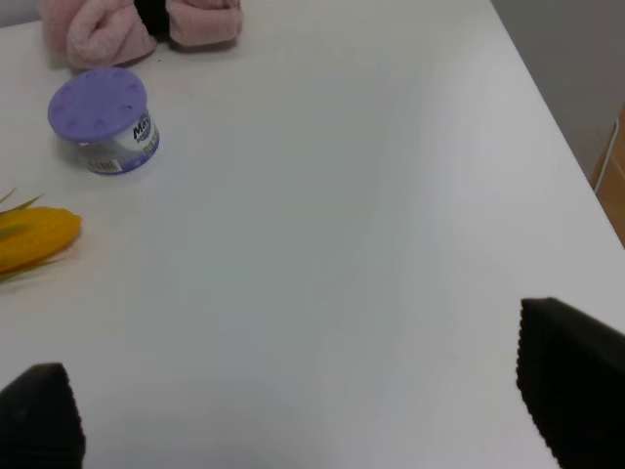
depth of the point at (622, 136)
In meters, please. Leave out the unit. -> 1.426
What's the depth of the point at (167, 153) in this frame (meters)? Leave out the unit. -> 0.491
does the point at (607, 30) sit further than 0.46 m away from the lens
Yes or no? -> yes
For this image, determine the depth of the point at (612, 239). In meters, please. Leave out the unit. -> 0.398
What distance separates the point at (324, 157) from the camera (meters)? Leave out the unit. -> 0.470
What depth would a depth sensor at the camera report for the point at (260, 251) (meters)? Leave out the unit. -> 0.421
Camera distance of the point at (294, 61) (meters)? Leave out the unit. -> 0.546
Measure how far the point at (294, 61) and the point at (260, 251) are from each other. In meters, please. Leave out the unit. -> 0.214
